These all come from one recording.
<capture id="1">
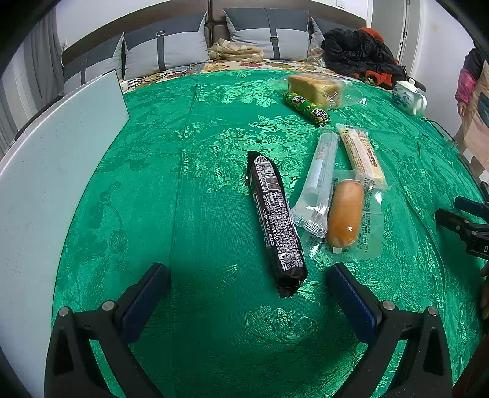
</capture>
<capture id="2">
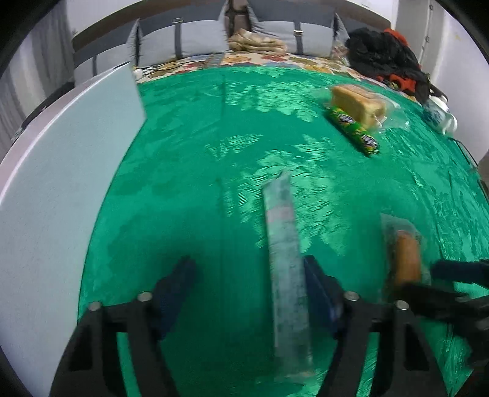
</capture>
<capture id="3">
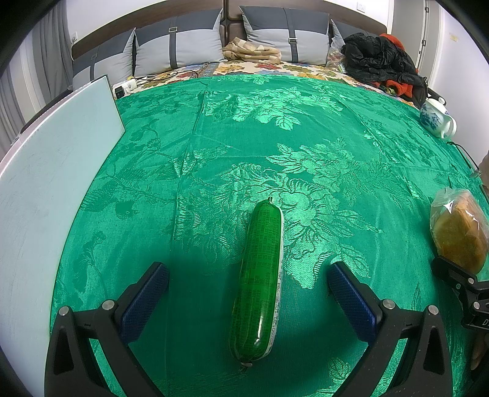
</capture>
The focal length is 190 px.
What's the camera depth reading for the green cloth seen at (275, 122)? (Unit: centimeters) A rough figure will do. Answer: approximately 22 centimeters
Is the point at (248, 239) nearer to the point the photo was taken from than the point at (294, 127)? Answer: yes
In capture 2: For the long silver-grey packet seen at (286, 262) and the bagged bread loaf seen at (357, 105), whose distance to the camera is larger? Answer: the bagged bread loaf
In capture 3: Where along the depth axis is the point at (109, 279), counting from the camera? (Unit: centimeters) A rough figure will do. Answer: approximately 10 centimeters
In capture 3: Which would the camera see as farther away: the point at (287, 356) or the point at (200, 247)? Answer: the point at (200, 247)
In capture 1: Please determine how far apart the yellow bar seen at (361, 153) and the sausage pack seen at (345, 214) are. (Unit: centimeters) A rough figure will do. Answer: approximately 9 centimeters
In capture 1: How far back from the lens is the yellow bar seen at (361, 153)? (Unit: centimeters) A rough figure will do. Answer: approximately 16 centimeters
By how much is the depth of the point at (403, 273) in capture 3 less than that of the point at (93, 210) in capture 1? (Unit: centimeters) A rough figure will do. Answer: 4 centimeters
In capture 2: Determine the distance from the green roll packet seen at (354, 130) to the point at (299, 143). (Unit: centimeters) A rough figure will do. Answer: approximately 8 centimeters
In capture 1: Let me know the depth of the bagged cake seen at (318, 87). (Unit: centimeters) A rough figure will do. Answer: approximately 22 centimeters
